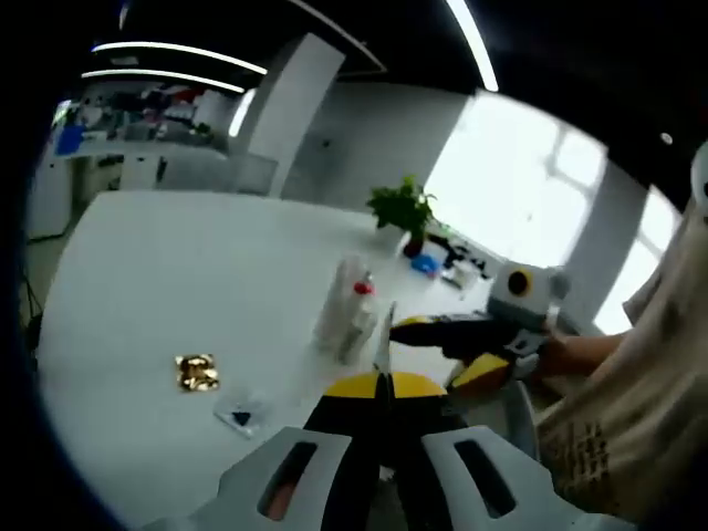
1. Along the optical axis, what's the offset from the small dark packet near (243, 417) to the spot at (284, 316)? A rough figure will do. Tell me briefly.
Roughly 214 mm.
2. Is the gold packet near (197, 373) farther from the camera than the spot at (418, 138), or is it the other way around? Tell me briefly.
The spot at (418, 138), I'd say.
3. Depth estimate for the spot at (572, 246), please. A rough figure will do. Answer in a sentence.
I'd estimate 1683 mm.
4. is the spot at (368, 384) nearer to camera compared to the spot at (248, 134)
Yes
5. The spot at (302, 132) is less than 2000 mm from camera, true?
No
